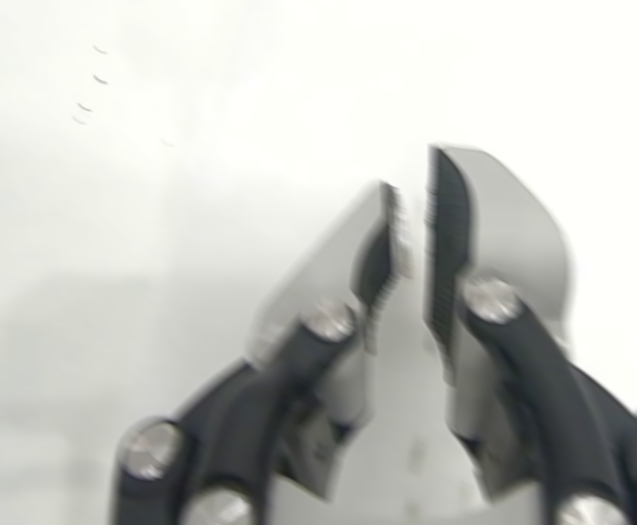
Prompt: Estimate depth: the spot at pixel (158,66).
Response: Roughly 0.161 m from the viewpoint.

